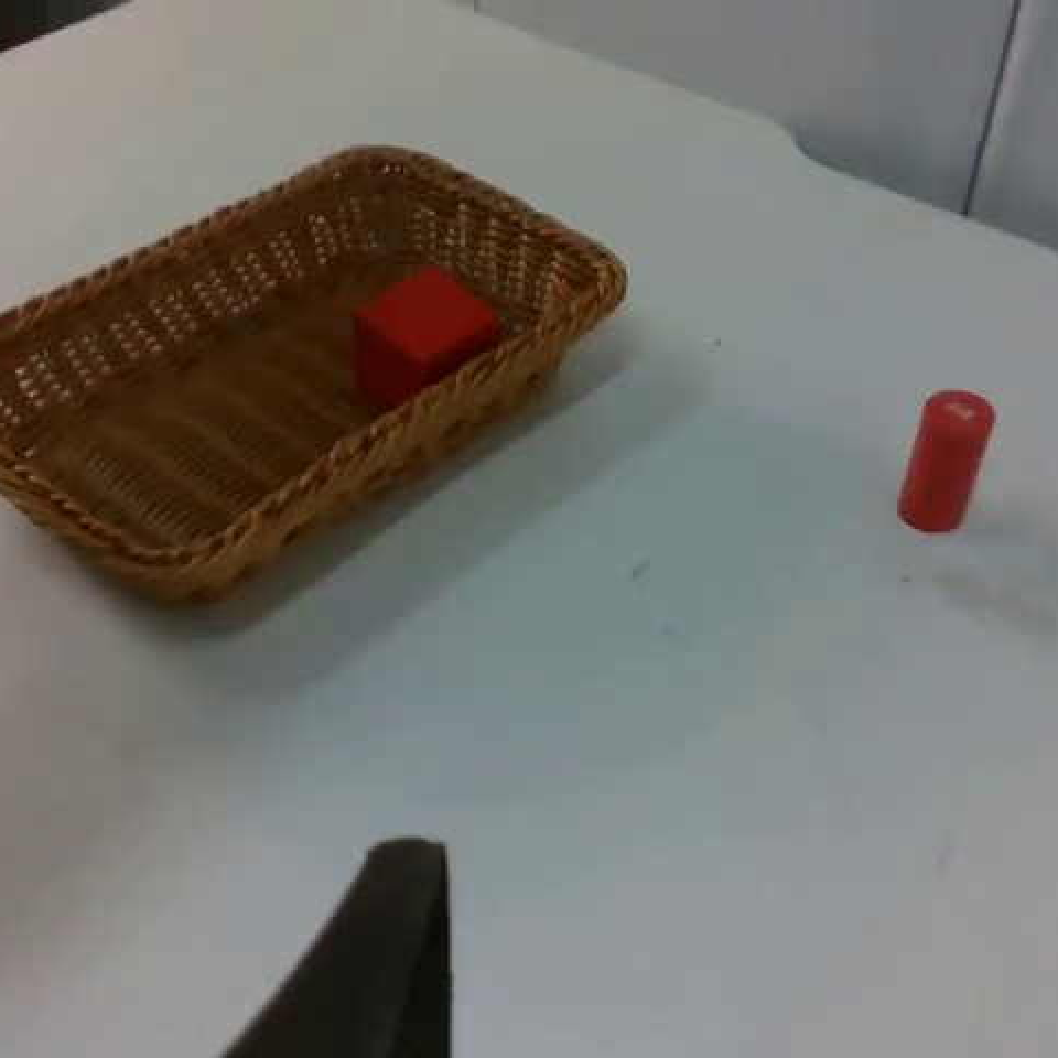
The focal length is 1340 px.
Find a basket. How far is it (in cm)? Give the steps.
Pixel: (245, 364)
Edges: (9, 500), (581, 233)
Size in the image = √((581 − 9)² + (500 − 233)²) = 631 px
True size ≈ 29.9 cm
Depth = focal length × true size ÷ size in the image = 1340 × 29.9 ÷ 631 = 63.5 cm
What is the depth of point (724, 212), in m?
0.799
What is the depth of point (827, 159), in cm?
86.8
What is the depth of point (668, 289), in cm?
74.1
